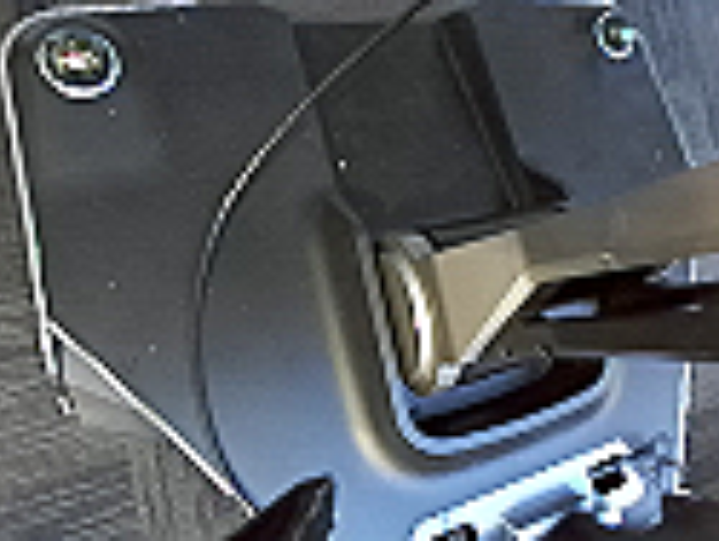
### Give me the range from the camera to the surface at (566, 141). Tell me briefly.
About 539 millimetres from the camera.

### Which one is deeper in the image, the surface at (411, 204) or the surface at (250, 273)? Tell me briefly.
The surface at (411, 204) lies farther out.

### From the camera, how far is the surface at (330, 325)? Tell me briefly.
It's about 416 millimetres away.

